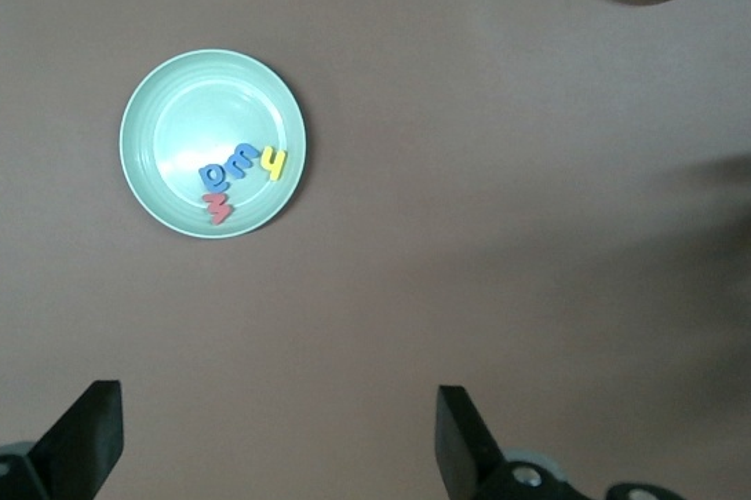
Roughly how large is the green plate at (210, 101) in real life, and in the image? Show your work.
True span ≈ 19.8 cm
Edge pixels: (212, 50), (212, 237)
Span in the image = 237 - 50 = 187 px
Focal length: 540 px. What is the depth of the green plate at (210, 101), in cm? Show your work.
Depth = focal length × true span / span in the image = 540 × 19.8 / 187 = 57.2 cm
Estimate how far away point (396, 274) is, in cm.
59.4
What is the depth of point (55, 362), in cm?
61.4
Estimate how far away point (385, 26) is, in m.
0.57
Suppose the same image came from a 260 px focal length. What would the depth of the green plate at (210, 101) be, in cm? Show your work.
Depth = focal length × true span / span in the image = 260 × 19.8 / 187 = 27.5 cm
